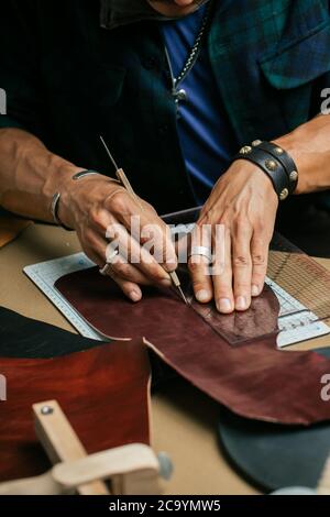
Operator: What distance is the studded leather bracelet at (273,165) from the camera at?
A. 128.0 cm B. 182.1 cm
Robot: A
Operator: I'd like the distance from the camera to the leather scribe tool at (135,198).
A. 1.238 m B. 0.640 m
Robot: A
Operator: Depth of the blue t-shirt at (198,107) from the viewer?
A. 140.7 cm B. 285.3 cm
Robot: A
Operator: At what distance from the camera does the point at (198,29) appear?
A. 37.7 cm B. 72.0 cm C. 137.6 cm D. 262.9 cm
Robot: C
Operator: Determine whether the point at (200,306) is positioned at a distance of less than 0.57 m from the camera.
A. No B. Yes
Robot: A
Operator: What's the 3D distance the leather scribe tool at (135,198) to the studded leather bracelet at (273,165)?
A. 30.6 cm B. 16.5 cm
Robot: B
